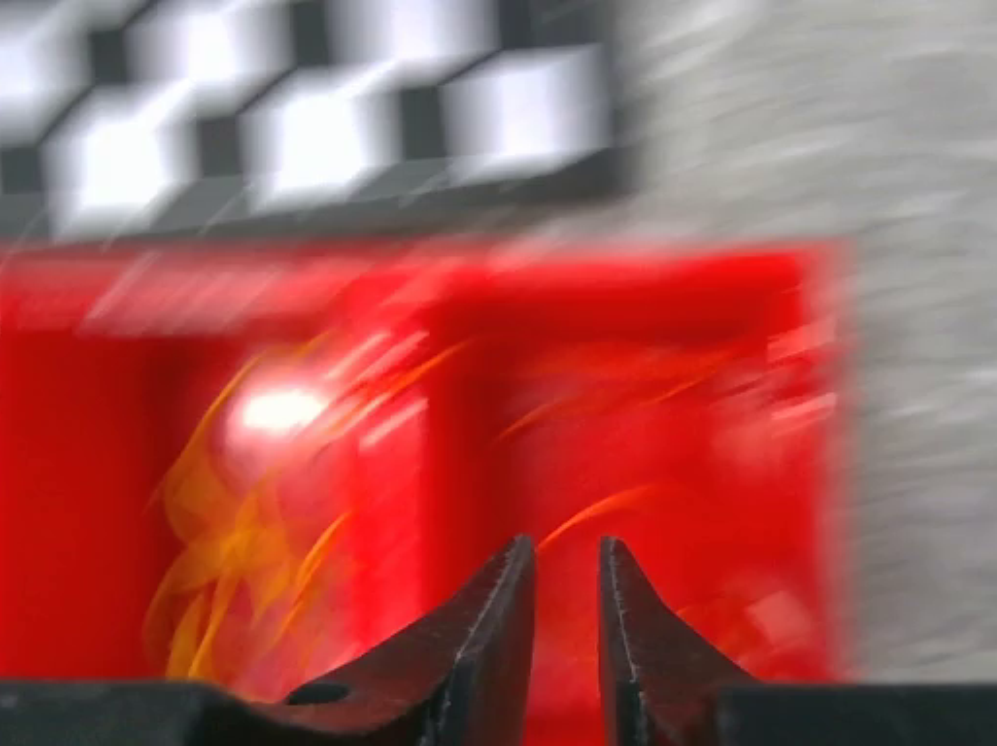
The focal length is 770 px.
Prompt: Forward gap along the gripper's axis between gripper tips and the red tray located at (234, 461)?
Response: 96 mm

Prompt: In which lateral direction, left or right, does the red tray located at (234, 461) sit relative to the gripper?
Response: Left

